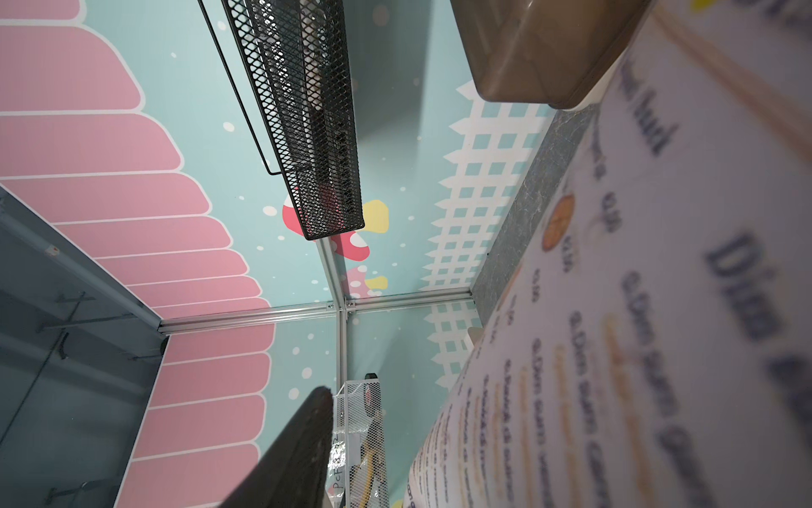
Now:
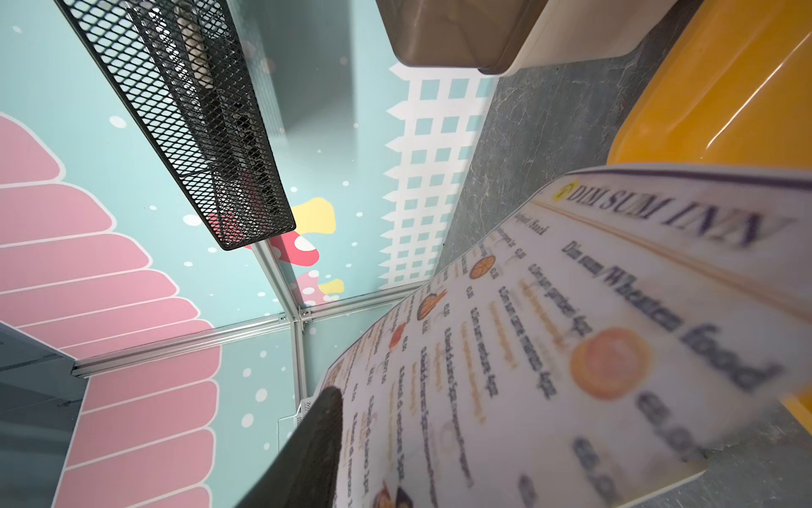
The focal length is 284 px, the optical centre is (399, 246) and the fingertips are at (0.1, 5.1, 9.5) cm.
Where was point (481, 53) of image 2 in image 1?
[552, 90]
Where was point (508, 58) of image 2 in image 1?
[578, 96]
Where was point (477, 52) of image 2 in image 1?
[548, 89]
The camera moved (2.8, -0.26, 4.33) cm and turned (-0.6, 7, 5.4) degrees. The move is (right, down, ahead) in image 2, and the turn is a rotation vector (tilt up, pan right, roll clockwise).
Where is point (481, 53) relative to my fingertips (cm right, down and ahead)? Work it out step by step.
In image 1: (552, 90)
Lens distortion: small
With the camera's turn undone = (552, 90) rotated by (0.6, -7, -5.4) degrees = (496, 83)
Disparity in y = 83 - 53 = 30 px
Pixels from centre = 83 - 246 = -163 px
Depth = (focal length × move down - pixels from centre × move ahead) / disparity = (284 × (-0.26) - (-163) × 4.33) / 30 = (-73.84 - (-705.79)) / 30 = 631.95 / 30 = 21.1 cm
Right of the camera ≈ 6.1 cm
Down from the camera ≈ -13.4 cm
Offset = (right, down, depth) - fingertips = (6.1, -13.4, 21.1) - (0.1, 5.1, 9.5) = (6.0, -18.5, 11.6) cm
Between the fingers? no
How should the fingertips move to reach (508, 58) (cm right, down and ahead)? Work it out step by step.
In image 1: (578, 96)
Lens distortion: small
With the camera's turn undone = (578, 96) rotated by (0.6, -7, -5.4) degrees = (520, 88)
Disparity in y = 88 - 58 = 30 px
Pixels from centre = 88 - 246 = -158 px
Depth = (focal length × move down - pixels from centre × move ahead) / disparity = (284 × (-0.26) - (-158) × 4.33) / 30 = (-73.84 - (-684.14)) / 30 = 610.3 / 30 = 20.3 cm
Right of the camera ≈ 7.8 cm
Down from the camera ≈ -12.5 cm
Offset = (right, down, depth) - fingertips = (7.8, -12.5, 20.3) - (0.1, 5.1, 9.5) = (7.7, -17.6, 10.8) cm
Between the fingers? no
